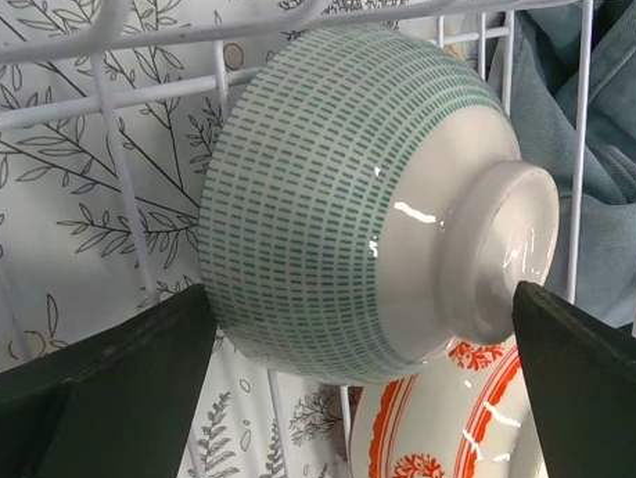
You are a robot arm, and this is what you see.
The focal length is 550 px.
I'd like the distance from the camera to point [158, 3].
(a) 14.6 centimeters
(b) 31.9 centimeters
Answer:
a
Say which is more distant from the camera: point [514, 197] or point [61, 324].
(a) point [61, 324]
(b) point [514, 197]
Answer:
a
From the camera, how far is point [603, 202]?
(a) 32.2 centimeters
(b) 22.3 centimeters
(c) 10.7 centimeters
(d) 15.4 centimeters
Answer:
b
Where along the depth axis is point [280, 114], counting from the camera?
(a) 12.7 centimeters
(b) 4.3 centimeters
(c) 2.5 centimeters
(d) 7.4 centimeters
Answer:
a
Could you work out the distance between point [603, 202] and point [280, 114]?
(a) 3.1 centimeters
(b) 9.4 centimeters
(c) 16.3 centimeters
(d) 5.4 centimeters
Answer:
c
